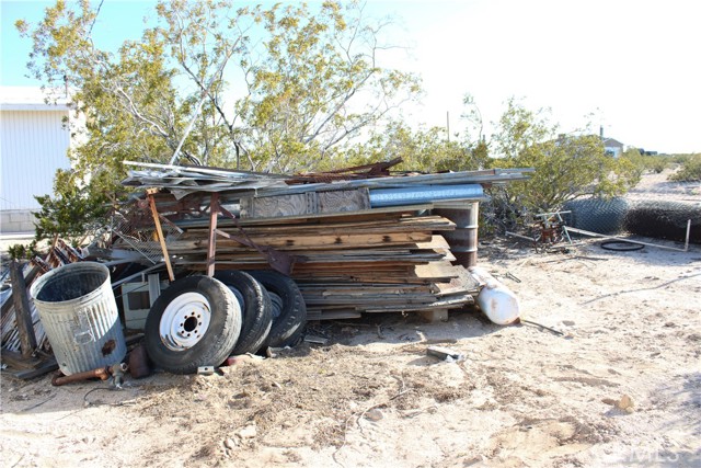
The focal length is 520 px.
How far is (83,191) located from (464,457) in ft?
25.5

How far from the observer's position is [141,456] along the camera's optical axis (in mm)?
3684

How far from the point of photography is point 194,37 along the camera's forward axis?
1020 cm

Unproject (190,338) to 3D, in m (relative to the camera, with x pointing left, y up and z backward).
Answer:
(1.65, -1.07, -5.30)

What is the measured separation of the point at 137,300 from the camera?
6.50 meters

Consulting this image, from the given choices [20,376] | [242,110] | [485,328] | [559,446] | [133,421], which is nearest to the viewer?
[559,446]

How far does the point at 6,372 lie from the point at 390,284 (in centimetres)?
436

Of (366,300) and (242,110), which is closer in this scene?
(366,300)

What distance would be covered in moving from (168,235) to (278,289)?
189 centimetres

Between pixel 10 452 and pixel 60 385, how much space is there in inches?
49.5

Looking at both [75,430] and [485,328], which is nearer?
[75,430]

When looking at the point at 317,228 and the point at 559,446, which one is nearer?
the point at 559,446

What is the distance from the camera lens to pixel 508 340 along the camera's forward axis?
594 centimetres

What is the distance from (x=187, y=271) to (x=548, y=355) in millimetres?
4615

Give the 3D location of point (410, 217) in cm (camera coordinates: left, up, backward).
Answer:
(-75, 21, -652)

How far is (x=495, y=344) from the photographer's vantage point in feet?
19.1

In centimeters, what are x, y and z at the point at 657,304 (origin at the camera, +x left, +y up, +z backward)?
(-416, -95, -698)

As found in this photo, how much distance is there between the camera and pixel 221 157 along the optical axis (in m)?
11.6

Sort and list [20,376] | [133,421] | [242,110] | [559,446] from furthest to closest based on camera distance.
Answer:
[242,110], [20,376], [133,421], [559,446]

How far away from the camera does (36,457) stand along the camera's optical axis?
12.3ft

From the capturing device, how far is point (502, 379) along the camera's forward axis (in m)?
4.75

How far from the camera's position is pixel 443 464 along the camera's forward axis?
11.3 feet

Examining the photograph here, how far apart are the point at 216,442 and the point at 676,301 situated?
20.9 feet
